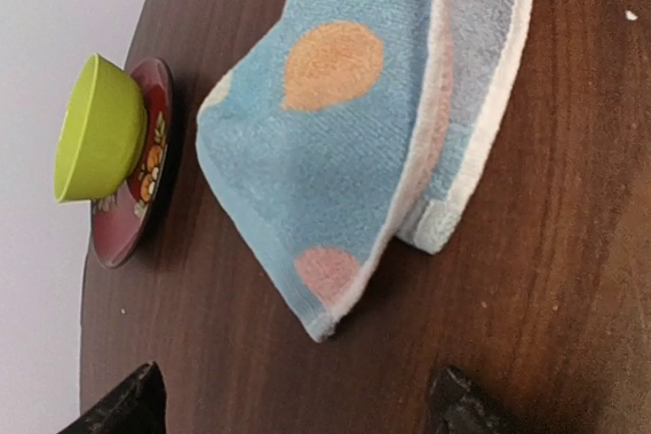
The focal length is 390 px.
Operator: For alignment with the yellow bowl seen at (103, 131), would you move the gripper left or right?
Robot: Left.
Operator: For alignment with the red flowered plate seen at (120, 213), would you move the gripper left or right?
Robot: Left.
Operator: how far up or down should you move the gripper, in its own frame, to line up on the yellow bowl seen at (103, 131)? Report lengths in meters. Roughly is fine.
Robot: Up: 0.03 meters.
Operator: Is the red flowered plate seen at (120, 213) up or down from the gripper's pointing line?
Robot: Down.
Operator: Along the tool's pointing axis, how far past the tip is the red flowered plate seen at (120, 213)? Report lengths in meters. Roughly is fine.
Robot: 0.18 meters.
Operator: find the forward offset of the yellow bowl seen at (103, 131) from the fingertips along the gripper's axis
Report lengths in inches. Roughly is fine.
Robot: 6 inches.
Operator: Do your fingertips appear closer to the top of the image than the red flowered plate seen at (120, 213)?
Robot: No.
